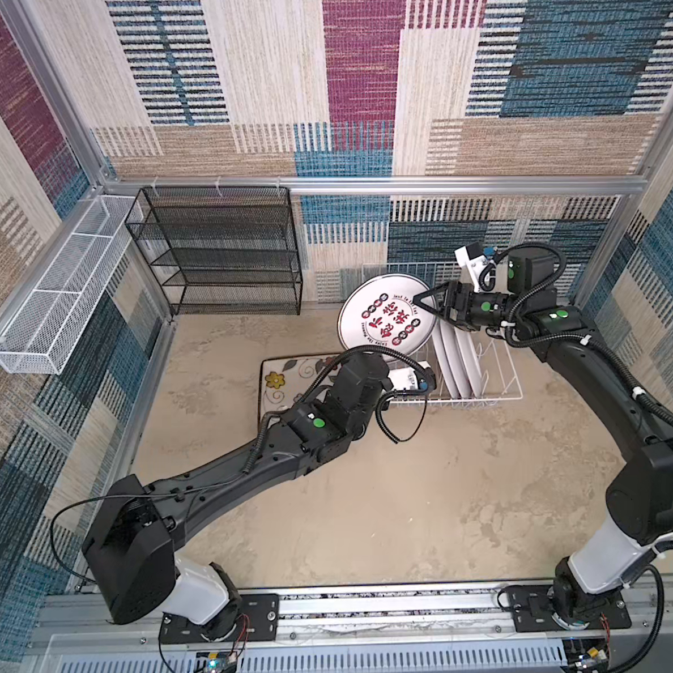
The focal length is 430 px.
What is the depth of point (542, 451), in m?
0.95
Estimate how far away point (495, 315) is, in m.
0.69
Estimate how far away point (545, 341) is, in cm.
60.2
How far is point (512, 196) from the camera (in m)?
1.02
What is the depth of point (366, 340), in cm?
81.3
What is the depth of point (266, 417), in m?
0.55
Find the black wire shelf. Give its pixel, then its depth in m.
(221, 250), 1.121 m
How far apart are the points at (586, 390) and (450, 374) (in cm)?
35.8
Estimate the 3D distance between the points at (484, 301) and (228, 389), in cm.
65.4
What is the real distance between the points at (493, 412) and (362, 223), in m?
0.56
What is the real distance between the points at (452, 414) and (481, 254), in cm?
41.7
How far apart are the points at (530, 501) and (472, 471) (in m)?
0.13
